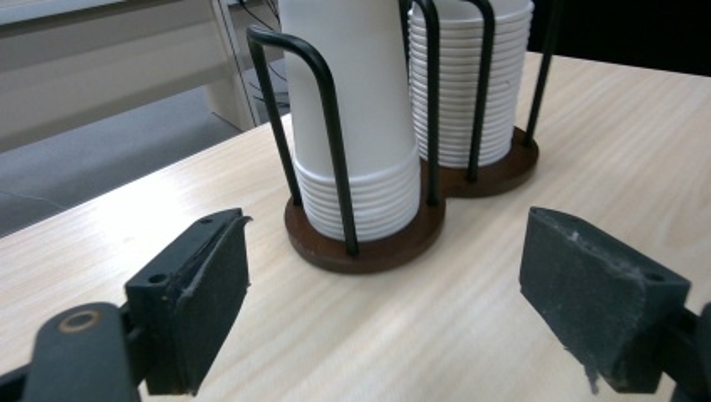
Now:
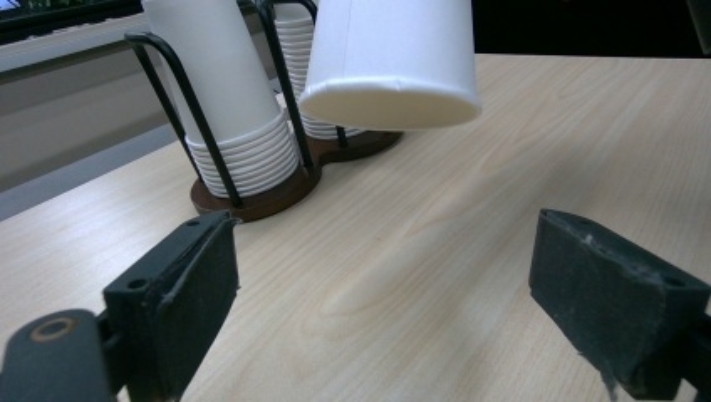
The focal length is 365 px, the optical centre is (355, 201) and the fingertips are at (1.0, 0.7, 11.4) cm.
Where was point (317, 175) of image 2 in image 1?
[441, 216]
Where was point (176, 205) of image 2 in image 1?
[262, 229]
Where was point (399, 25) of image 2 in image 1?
out of view
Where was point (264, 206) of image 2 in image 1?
[384, 258]
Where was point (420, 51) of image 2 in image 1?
out of view
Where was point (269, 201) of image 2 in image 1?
[392, 254]
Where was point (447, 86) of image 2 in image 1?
out of view
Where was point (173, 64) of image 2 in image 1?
[323, 81]
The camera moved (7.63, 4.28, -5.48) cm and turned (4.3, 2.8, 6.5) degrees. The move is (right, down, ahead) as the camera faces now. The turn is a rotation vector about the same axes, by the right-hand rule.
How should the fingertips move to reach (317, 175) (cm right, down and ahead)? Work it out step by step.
In image 1: (441, 216)
Lens distortion: small
With the camera's turn undone = (441, 216) rotated by (-4.3, -2.8, -6.5) degrees = (425, 234)
Disparity in x = 425 - 317 = 108 px
Pixels from centre = 425 - 355 = 70 px
Depth = (focal length * move right - pixels from centre * move ahead) / disparity = (365 * 7.63 - 70 * (-5.48)) / 108 = (2784.95 - (-383.6)) / 108 = 3168.55 / 108 = 29.3 cm
Right of the camera = (x - centre x) * depth / focal length = (317 - 355) * 29.3 / 365 = -3.1 cm
Down from the camera = (y - centre y) * depth / focal length = (175 - 201) * 29.3 / 365 = -2.1 cm
Offset = (right, down, depth) - fingertips = (-3.1, -2.1, 29.3) - (1.0, 0.7, 11.4) = (-4.1, -2.8, 17.9) cm
Would closing now pinch that exact spot? no
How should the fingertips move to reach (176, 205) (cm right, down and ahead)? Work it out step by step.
In image 1: (262, 229)
Lens distortion: small
With the camera's turn undone = (262, 229) rotated by (-4.3, -2.8, -6.5) degrees = (247, 269)
Disparity in x = 247 - 176 = 71 px
Pixels from centre = 247 - 355 = -108 px
Depth = (focal length * move right - pixels from centre * move ahead) / disparity = (365 * 7.63 - (-108) * (-5.48)) / 71 = (2784.95 - 591.84) / 71 = 2193.11 / 71 = 30.9 cm
Right of the camera = (x - centre x) * depth / focal length = (176 - 355) * 30.9 / 365 = -15.2 cm
Down from the camera = (y - centre y) * depth / focal length = (205 - 201) * 30.9 / 365 = 0.3 cm
Offset = (right, down, depth) - fingertips = (-15.2, 0.3, 30.9) - (1.0, 0.7, 11.4) = (-16.2, -0.4, 19.5) cm
Would closing now pinch that exact spot? no
